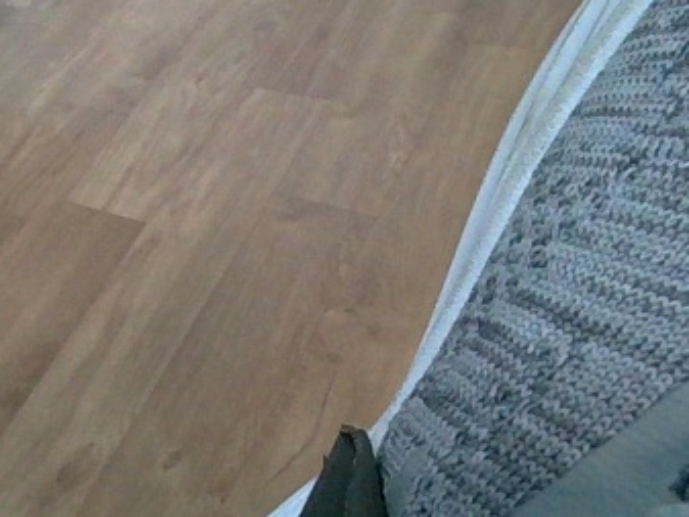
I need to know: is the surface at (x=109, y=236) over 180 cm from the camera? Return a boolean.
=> False
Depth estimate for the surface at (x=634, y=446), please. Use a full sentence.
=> The distance from the camera to the surface at (x=634, y=446) comes out to 6.9 cm.
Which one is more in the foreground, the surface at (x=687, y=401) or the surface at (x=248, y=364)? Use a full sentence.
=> Weighing the surface at (x=687, y=401) against the surface at (x=248, y=364) for camera distance, the nearer is the surface at (x=687, y=401).
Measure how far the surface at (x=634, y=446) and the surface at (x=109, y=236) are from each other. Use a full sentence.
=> The estimated distance from the surface at (x=109, y=236) to the surface at (x=634, y=446) is 75.8 cm.
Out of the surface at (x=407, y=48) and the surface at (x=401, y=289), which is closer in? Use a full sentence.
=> Between the surface at (x=407, y=48) and the surface at (x=401, y=289), the one more in the foreground is the surface at (x=401, y=289).
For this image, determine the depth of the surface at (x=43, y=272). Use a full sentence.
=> The surface at (x=43, y=272) lies at roughly 77.3 cm from the camera.
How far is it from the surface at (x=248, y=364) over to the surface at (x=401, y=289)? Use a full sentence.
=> The segment joining the surface at (x=248, y=364) and the surface at (x=401, y=289) has a length of 14.0 cm.
